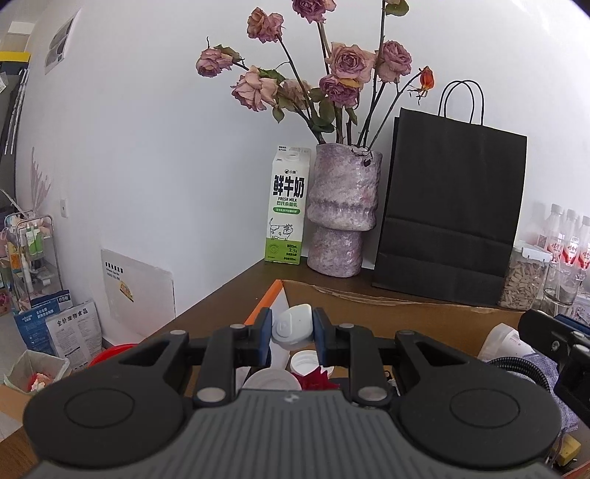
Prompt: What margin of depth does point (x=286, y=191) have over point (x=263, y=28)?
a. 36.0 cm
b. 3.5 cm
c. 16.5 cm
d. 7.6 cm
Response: c.

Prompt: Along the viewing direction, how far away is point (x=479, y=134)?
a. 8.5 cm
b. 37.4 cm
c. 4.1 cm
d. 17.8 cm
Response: b.

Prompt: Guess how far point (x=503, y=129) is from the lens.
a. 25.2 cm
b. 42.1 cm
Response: b.

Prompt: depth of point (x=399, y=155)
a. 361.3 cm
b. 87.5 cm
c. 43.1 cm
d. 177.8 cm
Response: c.

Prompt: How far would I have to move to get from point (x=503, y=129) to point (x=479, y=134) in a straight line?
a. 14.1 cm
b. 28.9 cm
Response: a.

